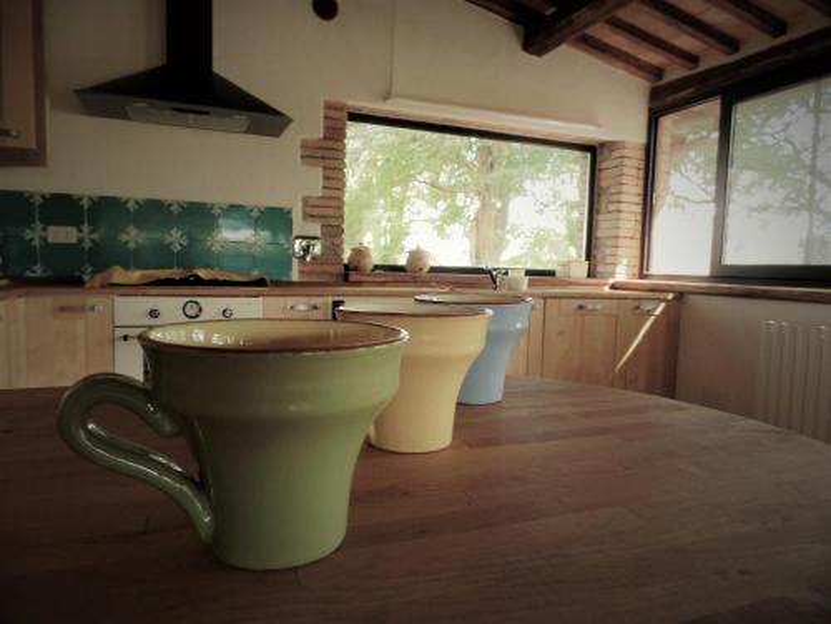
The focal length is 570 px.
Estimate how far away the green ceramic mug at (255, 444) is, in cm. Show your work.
Endpoints: (59, 405), (387, 405)
Physical size ≈ 18.4 cm
Size in the image = 387 − 59 = 328 px
Depth = focal length × physical size / size in the image = 570 × 18.4 / 328 = 32.0 cm
